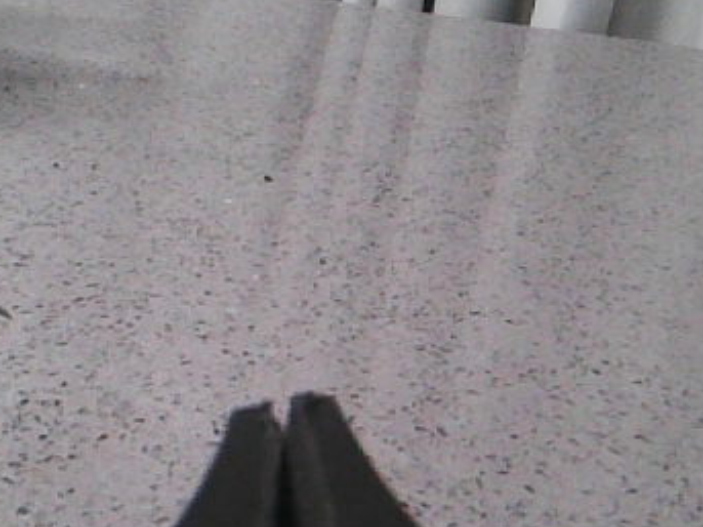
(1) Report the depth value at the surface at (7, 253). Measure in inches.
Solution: Maybe 12 inches.
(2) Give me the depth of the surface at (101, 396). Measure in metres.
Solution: The surface at (101, 396) sits about 0.25 metres away.
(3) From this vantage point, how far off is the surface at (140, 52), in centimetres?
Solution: That's 47 centimetres.
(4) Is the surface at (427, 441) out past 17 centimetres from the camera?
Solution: yes
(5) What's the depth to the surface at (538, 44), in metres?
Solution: 0.56 metres from the camera.
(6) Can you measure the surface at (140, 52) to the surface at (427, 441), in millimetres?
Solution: The distance is about 290 millimetres.
